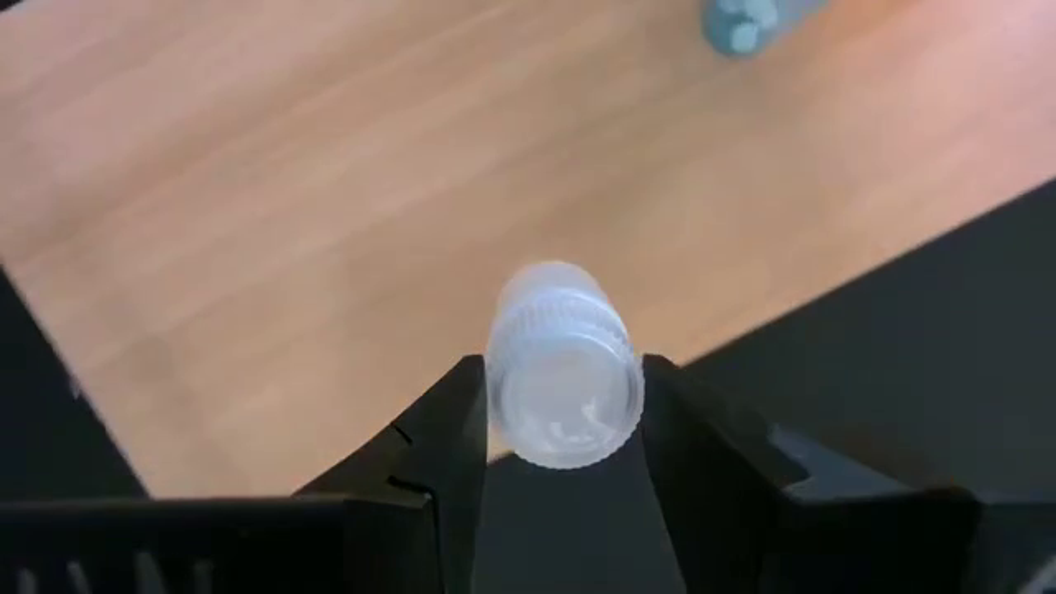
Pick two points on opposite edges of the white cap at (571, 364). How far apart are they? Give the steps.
True span ≈ 2.8 cm
Endpoints: (488, 369), (638, 361)
Span in pixels = √((638 − 488)² + (369 − 361)²) = 150 px
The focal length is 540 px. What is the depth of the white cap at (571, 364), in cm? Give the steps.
Depth = focal length × true span / span in pixels = 540 × 2.8 / 150 = 10.1 cm
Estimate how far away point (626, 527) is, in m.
0.234
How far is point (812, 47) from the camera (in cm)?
16.9
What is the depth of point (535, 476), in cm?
23.1
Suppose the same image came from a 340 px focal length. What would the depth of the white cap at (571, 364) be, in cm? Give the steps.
Depth = focal length × true span / span in pixels = 340 × 2.8 / 150 = 6.3 cm
